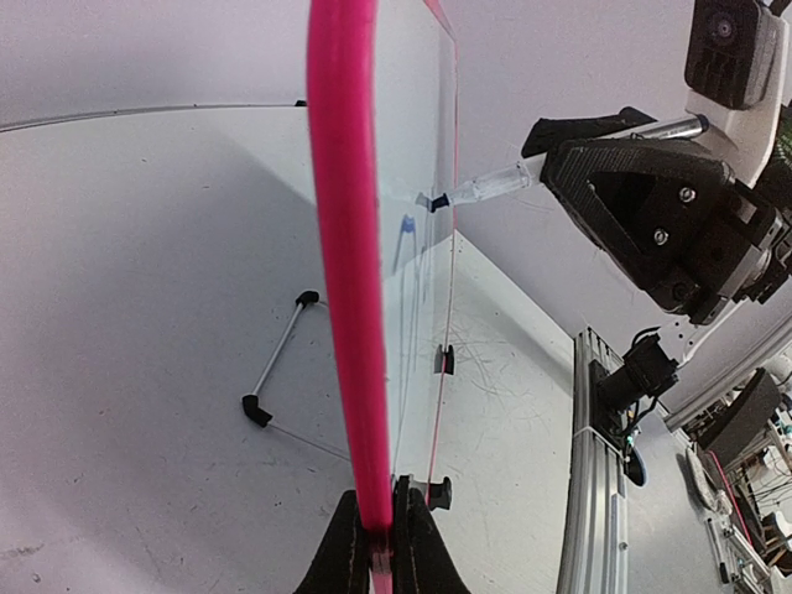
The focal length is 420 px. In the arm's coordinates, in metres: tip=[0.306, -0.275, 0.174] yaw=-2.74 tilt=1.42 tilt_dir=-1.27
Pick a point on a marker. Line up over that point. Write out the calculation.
Marker: pixel (489, 188)
Spot straight below the gripper: below the image
Error right in the image: about 0.005 m
Error up in the image: about 0.084 m
Image right, in the arm's axes = (cos(yaw), sin(yaw)) = (cos(-2.74), sin(-2.74)) = (-0.920, -0.391)
Image up, in the arm's axes = (-sin(yaw), cos(yaw)) = (0.391, -0.920)
Move = error right * image right + error up * image up = 0.005 * (-0.920, -0.391) + 0.084 * (0.391, -0.920) = (0.028, -0.079) m
New position = tip + move = (0.306, -0.275) + (0.028, -0.079) = (0.334, -0.354) m
Length of the move = sqrt(0.028^2 + (-0.079)^2) = 0.084 m
Lined up to begin with (within 0.02 m)? 0.084 >= 0.02, so no
